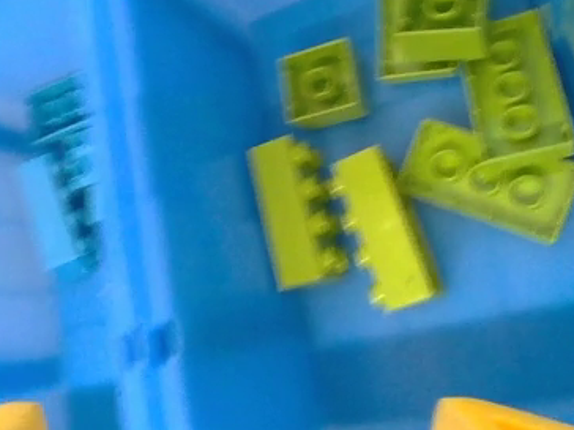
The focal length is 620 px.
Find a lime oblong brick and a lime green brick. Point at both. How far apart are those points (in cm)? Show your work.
Lime oblong brick: pixel (395, 252), depth ~ 24.0 cm
Lime green brick: pixel (527, 200), depth ~ 23.7 cm
Difference in the image plane ~ 5.4 cm
Depth difference = 24.0 - 23.7 = 0.3 cm
Distance = sqrt(difference in the image plane**2 + depth difference**2) = sqrt(5.4**2 + 0.3**2) = 5.4 cm
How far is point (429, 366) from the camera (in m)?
0.26
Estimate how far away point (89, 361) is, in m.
0.34
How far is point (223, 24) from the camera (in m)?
0.29
